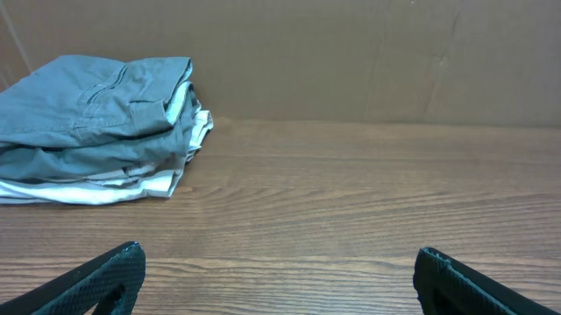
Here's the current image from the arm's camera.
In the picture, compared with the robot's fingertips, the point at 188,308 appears lower.
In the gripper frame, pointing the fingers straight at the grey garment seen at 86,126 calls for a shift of 23.4 cm to the left and 4.2 cm down.
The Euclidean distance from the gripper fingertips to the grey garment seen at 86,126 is 34.4 cm.
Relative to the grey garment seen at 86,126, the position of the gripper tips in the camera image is lower.
